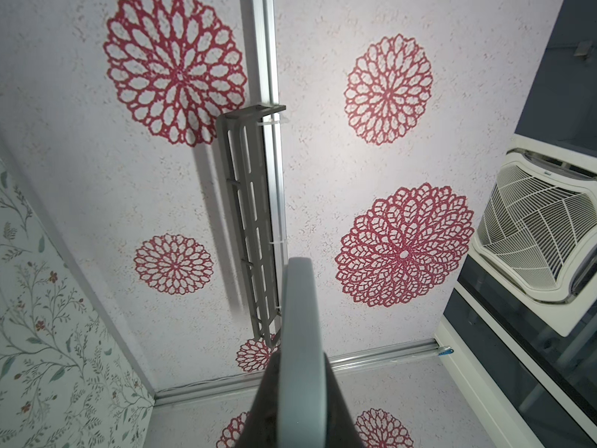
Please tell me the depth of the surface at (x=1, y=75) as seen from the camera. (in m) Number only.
0.358
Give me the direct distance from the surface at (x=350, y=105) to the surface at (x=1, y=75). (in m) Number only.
0.537
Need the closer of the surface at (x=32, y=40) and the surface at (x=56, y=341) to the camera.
surface at (x=32, y=40)
